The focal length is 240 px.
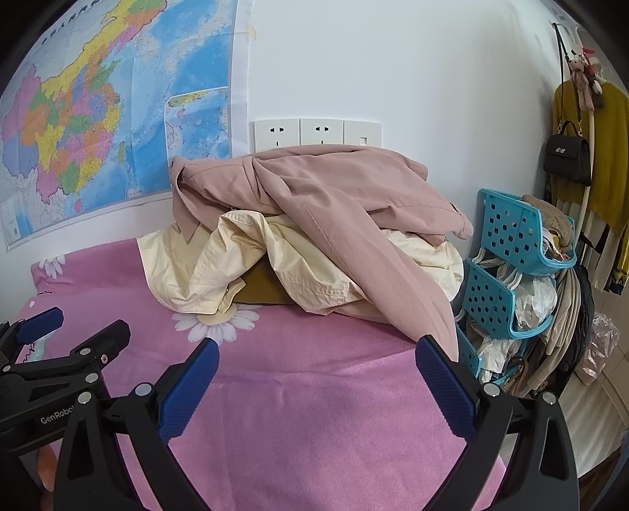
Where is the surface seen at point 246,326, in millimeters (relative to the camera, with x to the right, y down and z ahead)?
(-90, 74, 297)

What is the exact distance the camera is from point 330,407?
209mm

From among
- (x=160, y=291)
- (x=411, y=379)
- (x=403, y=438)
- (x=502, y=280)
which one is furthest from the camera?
(x=502, y=280)

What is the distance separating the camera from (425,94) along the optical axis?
0.391 metres

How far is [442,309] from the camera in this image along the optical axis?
0.283 m

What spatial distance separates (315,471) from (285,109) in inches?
20.44

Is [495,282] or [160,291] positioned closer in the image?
[160,291]

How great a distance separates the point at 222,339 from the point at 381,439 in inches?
8.53

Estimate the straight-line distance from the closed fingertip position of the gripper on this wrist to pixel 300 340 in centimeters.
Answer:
16.0

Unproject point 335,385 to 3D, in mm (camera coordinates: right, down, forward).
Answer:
(20, 120, 229)

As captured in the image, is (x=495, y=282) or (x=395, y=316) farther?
(x=495, y=282)

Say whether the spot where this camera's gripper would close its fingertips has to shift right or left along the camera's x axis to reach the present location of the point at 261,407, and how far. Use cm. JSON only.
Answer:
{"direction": "left", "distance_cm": 5.5}

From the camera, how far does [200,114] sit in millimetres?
338

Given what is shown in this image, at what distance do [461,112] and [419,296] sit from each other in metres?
0.505

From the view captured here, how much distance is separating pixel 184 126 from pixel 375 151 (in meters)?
0.354

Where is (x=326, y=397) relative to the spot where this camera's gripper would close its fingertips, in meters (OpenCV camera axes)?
(0.010, 0.092, 0.088)

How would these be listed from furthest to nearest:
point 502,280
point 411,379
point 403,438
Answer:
point 502,280
point 411,379
point 403,438

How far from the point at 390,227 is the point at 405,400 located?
210mm

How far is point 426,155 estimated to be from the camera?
1.522 ft

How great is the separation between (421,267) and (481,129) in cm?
49.7

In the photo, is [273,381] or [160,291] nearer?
[273,381]

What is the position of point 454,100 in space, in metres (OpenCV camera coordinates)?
(0.333, -0.407, 0.401)

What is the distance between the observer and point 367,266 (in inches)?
10.23

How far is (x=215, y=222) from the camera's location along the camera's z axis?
1.006ft

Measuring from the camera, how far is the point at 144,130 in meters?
0.320

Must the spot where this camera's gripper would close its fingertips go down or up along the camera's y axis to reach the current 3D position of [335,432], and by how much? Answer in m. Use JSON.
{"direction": "down", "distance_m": 0.115}

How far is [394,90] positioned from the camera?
1.249ft
